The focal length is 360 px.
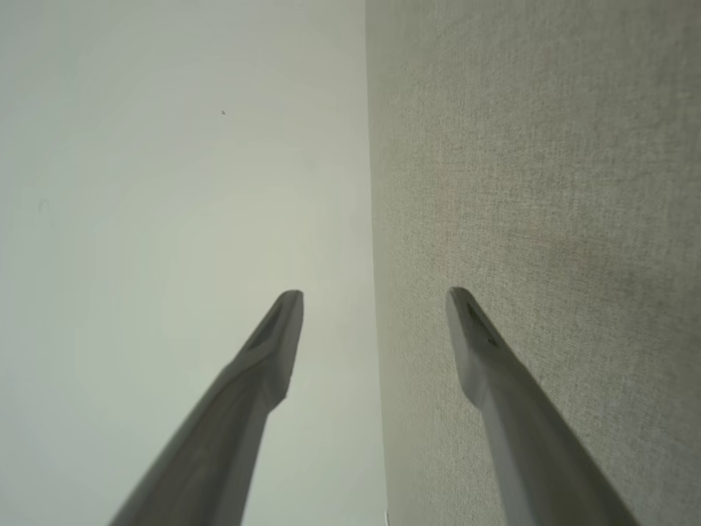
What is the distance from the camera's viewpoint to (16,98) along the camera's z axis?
1.553ft

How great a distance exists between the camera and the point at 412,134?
0.819ft

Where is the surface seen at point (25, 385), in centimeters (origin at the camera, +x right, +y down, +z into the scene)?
(-48.4, 18.3, 56.1)

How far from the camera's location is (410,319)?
0.979ft

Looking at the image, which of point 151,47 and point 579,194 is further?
point 151,47

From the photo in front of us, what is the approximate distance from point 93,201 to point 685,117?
0.620m

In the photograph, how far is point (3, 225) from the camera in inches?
19.96

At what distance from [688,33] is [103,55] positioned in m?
0.601

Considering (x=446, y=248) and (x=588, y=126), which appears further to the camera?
(x=446, y=248)

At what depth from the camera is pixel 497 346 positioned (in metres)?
0.083

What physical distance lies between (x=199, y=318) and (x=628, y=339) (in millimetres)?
571

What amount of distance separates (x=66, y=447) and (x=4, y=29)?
0.601 metres

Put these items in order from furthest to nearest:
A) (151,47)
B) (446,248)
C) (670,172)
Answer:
(151,47)
(446,248)
(670,172)

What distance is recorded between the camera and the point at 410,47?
0.239 metres

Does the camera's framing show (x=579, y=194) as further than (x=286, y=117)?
No

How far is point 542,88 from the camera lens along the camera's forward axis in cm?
12.3

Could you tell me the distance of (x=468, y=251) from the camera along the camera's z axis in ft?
0.617

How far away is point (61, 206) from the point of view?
0.514 m

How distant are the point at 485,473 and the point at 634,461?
0.111 m

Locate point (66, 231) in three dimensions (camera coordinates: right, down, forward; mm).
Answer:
(-391, -43, 524)

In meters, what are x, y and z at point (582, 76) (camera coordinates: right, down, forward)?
(0.074, -0.060, 0.106)

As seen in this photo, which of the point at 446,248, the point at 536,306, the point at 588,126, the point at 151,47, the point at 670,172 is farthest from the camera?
the point at 151,47

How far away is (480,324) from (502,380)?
1.9cm
